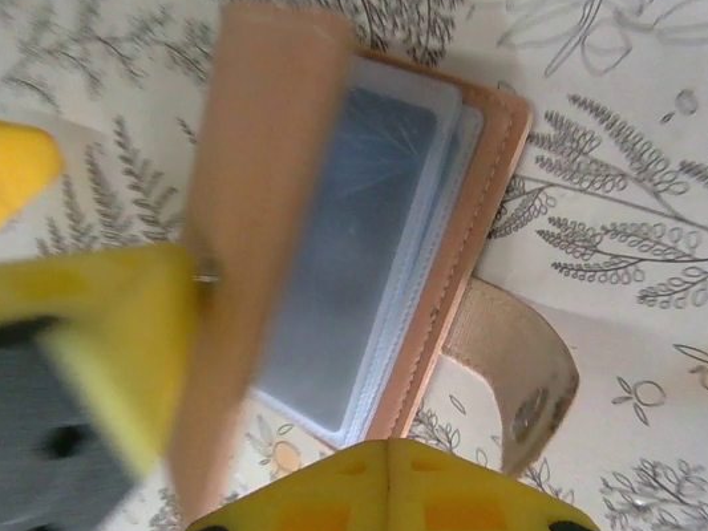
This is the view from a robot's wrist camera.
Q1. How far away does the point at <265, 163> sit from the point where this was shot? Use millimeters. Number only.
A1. 112

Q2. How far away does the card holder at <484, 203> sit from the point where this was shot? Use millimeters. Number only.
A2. 117

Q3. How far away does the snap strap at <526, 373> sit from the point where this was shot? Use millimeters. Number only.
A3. 115

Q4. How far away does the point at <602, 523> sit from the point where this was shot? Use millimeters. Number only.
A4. 115

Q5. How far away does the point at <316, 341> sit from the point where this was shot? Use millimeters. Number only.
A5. 137

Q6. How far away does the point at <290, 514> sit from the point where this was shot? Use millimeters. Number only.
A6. 71

